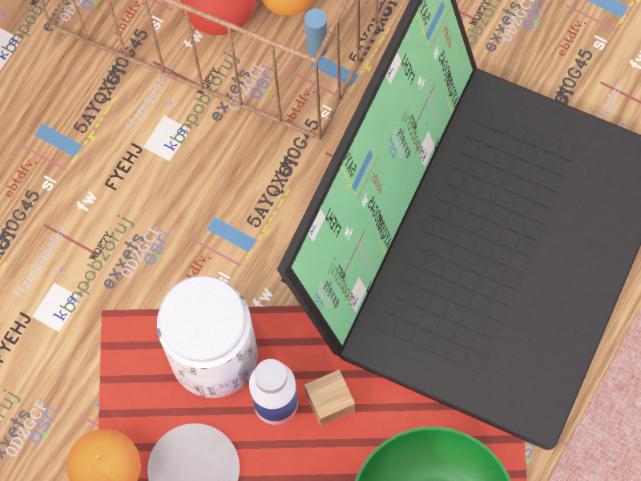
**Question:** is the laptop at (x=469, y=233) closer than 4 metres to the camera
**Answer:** Yes.

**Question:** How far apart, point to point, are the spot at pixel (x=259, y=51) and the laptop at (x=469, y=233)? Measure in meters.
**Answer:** 0.30

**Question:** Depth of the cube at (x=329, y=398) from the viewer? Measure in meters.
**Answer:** 1.58

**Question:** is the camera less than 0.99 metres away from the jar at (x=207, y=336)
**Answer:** No.

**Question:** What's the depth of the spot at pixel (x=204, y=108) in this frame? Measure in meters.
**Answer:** 1.72

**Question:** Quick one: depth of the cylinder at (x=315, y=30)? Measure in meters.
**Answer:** 1.68

